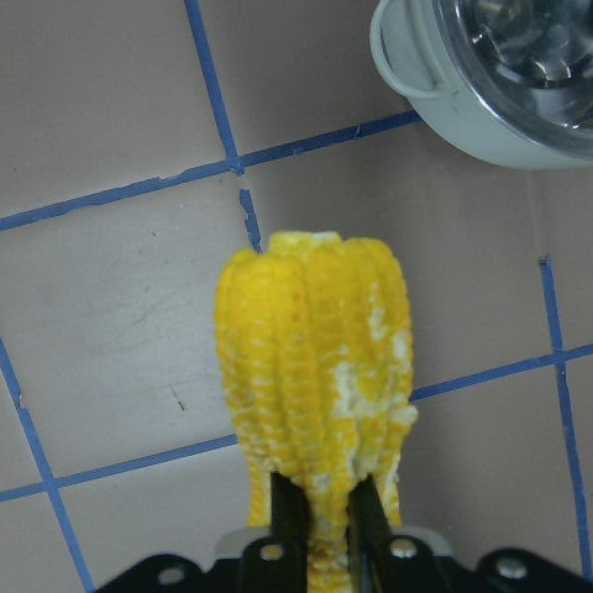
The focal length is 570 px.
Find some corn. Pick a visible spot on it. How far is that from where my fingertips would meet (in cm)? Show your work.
Where the fingertips would meet: at (319, 504), depth: about 16.0 cm
Corn: at (311, 314), depth: about 13.2 cm
Forward = object depth - fingertip depth = 13.2 - 16.0 = -2.8 cm
Right of the fingertips: about -0.4 cm
Down from the fingertips: about -5.4 cm
Distance = sqrt(forward^2 + right^2 + down^2) = sqrt((-2.8)^2 + (-0.4)^2 + (-5.4)^2) = 6.1 cm
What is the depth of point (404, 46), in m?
0.36
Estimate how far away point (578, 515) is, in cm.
55.6
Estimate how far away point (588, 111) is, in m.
0.42
